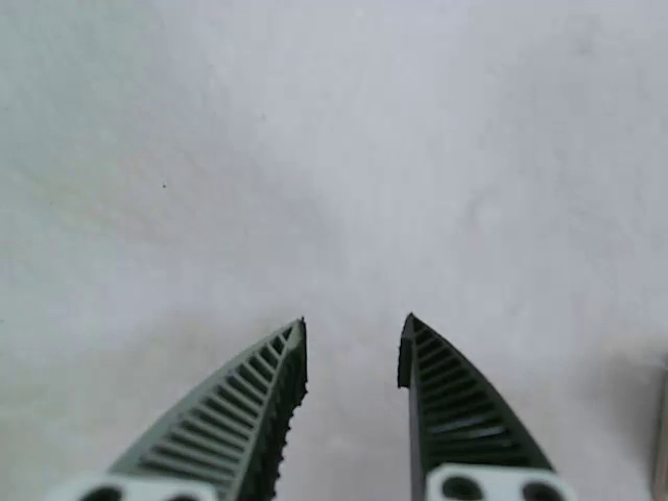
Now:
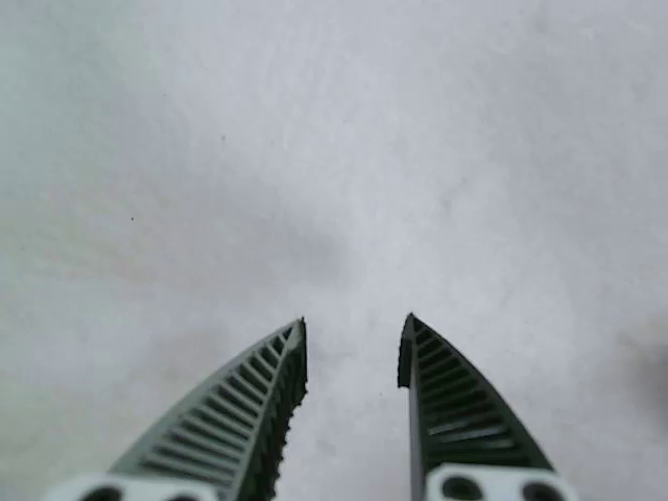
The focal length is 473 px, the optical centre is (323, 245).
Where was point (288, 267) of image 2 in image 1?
[299, 252]
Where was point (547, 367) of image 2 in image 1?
[541, 371]
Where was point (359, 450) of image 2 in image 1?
[352, 437]
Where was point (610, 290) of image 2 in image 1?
[609, 302]
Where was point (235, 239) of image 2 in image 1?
[249, 219]
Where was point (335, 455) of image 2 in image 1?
[328, 440]
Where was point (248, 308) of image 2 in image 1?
[256, 289]
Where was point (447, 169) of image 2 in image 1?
[466, 169]
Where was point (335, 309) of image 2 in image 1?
[342, 298]
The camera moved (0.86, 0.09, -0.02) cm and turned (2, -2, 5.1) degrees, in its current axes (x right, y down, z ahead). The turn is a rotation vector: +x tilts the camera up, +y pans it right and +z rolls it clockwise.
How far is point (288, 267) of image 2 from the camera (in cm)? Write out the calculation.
In image 1: (299, 252)
Lens distortion: small
Corrected for the turn = (299, 252) rotated by (-2, 2, -5.1) degrees = (317, 270)
Disparity in x = 317 - 288 = 29 px
Pixels from centre = 317 - 323 = -6 px
Depth = (focal length · move right - pixels from centre · move ahead) / disparity = (473 · 0.86 - (-6) · (-0.02)) / 29 = (406.78 - 0.12) / 29 = 406.66 / 29 = 14.0 cm
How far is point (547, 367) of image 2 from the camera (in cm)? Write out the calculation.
In image 1: (541, 371)
Lens distortion: small
Corrected for the turn = (541, 371) rotated by (-2, 2, -5.1) degrees = (575, 370)
Disparity in x = 575 - 547 = 28 px
Pixels from centre = 575 - 323 = 252 px
Depth = (focal length · move right - pixels from centre · move ahead) / disparity = (473 · 0.86 - 252 · (-0.02)) / 28 = (406.78 - (-5.04)) / 28 = 411.82 / 28 = 14.7 cm
